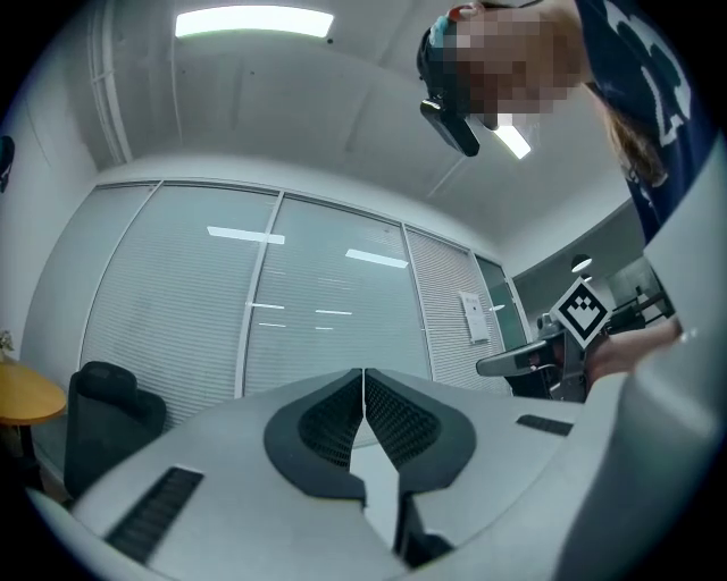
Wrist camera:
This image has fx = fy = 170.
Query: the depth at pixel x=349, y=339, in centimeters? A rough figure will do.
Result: Approximately 92 centimeters.
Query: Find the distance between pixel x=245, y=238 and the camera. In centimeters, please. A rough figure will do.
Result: Approximately 91 centimeters.
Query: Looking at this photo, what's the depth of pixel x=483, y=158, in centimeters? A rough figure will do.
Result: Approximately 189 centimeters.
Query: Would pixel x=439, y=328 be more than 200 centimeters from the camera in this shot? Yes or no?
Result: No.
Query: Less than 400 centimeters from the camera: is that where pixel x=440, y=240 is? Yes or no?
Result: Yes.
